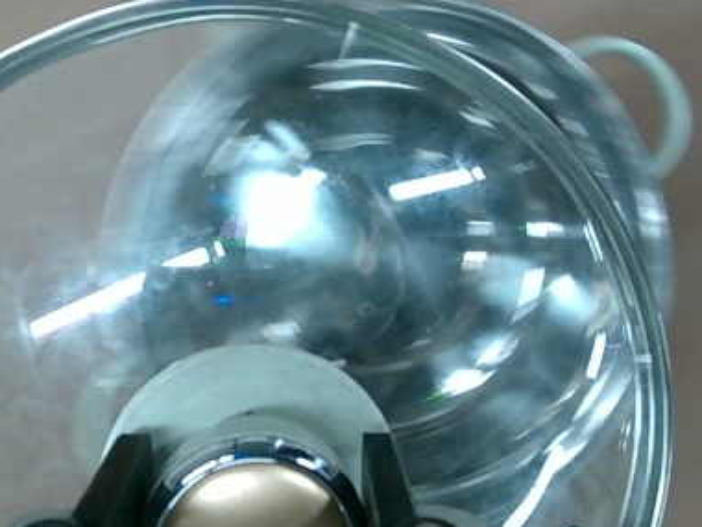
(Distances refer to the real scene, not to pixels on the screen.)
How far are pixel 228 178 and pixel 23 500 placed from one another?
110mm

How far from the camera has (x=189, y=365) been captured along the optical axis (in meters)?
0.156

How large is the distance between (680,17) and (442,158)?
344 mm

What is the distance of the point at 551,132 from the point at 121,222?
0.114m

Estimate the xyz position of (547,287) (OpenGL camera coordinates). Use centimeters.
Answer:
(5.2, -0.6, -19.7)

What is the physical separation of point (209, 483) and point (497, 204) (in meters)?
0.104

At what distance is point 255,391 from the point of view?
0.152 metres

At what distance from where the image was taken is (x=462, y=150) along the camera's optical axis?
189 mm

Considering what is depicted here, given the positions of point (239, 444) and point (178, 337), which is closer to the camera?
point (239, 444)

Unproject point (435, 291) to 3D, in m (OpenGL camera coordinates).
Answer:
(0.023, -0.007, -0.198)

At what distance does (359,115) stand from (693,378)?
1.220ft

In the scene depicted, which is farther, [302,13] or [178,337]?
[178,337]

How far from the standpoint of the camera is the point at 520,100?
178 millimetres

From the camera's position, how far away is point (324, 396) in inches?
6.04

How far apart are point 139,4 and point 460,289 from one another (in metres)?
0.113

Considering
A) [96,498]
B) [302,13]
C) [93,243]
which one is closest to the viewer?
[96,498]

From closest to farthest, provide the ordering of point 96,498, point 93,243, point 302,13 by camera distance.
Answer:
point 96,498
point 302,13
point 93,243

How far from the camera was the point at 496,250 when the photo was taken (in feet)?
0.645

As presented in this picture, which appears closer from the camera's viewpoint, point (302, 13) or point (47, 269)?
point (302, 13)

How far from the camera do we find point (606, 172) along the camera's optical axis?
0.223 metres

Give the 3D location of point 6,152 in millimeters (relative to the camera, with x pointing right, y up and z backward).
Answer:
(-92, 29, -183)

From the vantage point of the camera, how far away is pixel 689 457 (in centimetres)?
47.4

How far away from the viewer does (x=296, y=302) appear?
0.642 ft
